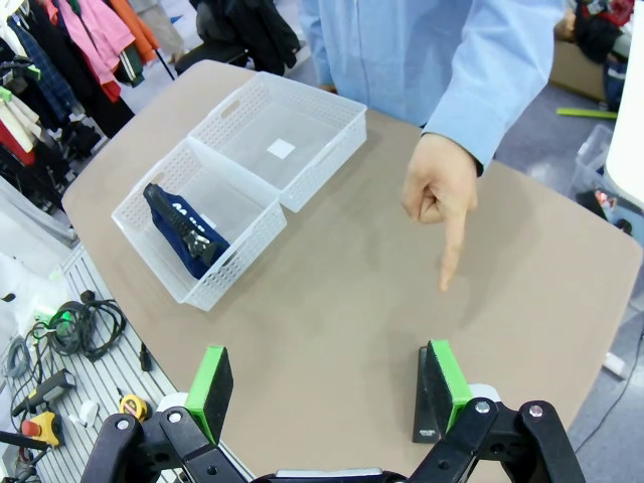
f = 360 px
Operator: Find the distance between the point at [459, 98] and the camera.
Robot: About 351 millimeters
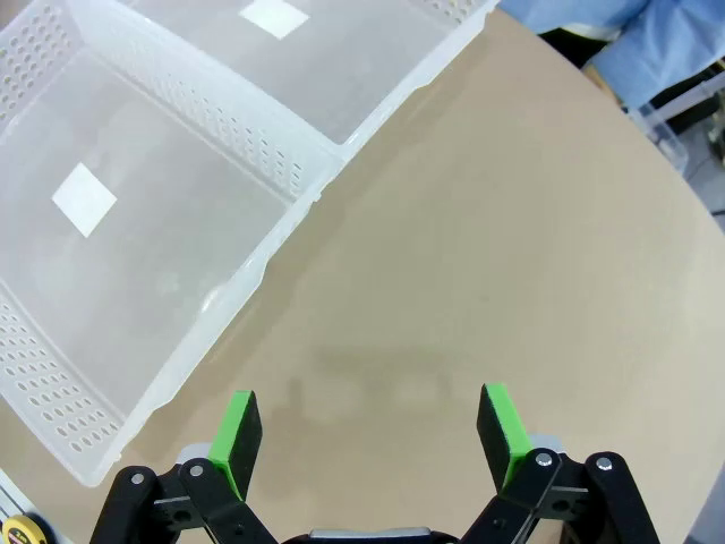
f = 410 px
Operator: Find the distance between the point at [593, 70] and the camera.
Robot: About 397 millimeters
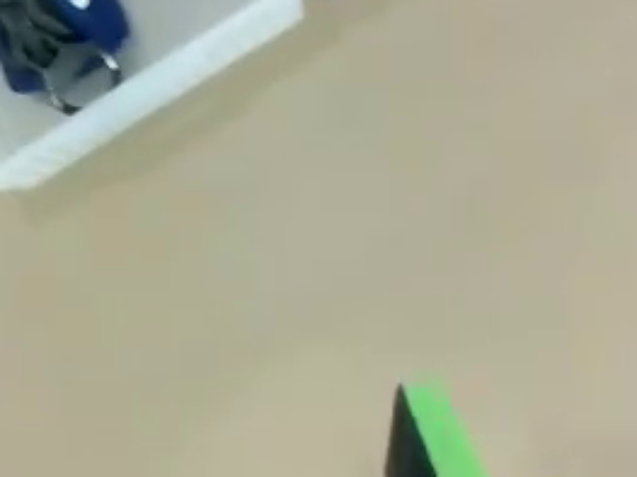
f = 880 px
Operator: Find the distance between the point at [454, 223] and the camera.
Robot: About 464 millimeters
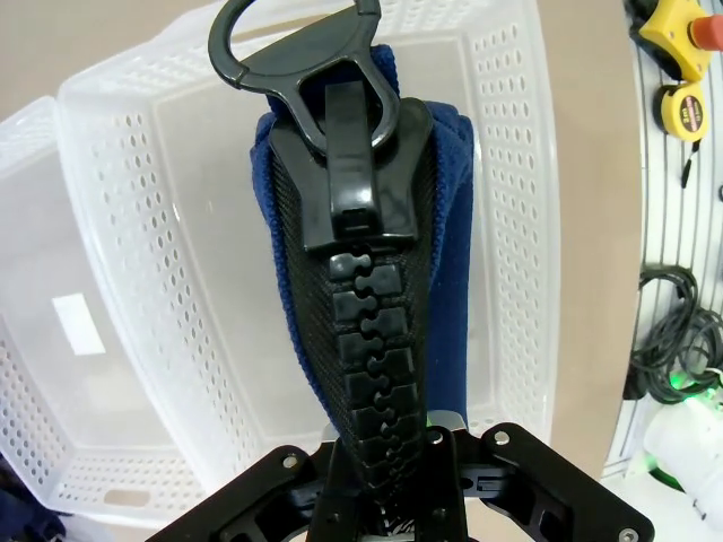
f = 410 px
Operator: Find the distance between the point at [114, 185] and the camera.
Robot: About 178 millimeters
